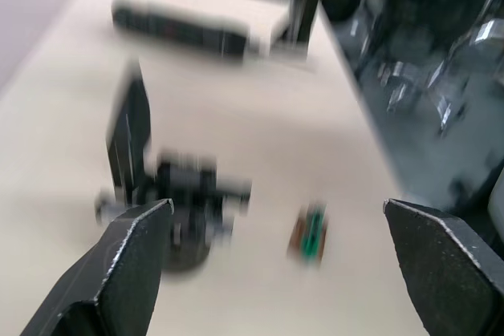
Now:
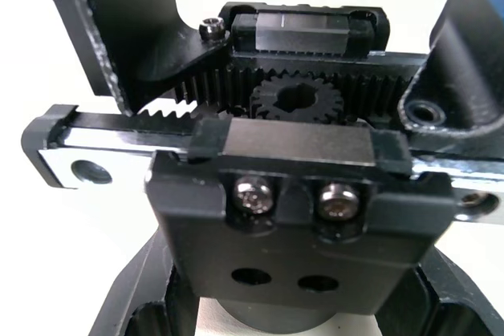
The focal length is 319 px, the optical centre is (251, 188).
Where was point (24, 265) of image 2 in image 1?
[51, 243]
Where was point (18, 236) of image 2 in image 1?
[44, 228]
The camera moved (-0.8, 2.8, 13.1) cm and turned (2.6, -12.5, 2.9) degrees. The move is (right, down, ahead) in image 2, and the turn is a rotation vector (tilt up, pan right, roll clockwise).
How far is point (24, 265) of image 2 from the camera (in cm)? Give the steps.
Same point in image 1: (51, 243)
Lens distortion: small
With the camera's turn undone = (51, 243) rotated by (-2.6, 12.5, -2.9) degrees = (139, 259)
Parallax in x = 139 − 24 = 115 px
Pixels from centre = 139 − 251 = -112 px
Depth = (focal length × move right − pixels from centre × move ahead) ÷ parallax = (319 × (-0.8) − (-112) × 13.1) ÷ 115 = (-255.2 − (-1467.2)) ÷ 115 = 1212 ÷ 115 = 10.5 cm
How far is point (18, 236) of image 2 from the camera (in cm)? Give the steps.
Same point in image 1: (44, 228)
Lens distortion: small
With the camera's turn undone = (44, 228) rotated by (-2.6, 12.5, -2.9) degrees = (133, 246)
Parallax in x = 133 − 18 = 115 px
Pixels from centre = 133 − 251 = -118 px
Depth = (focal length × move right − pixels from centre × move ahead) ÷ parallax = (319 × (-0.8) − (-118) × 13.1) ÷ 115 = (-255.2 − (-1545.8)) ÷ 115 = 1290.6 ÷ 115 = 11.2 cm
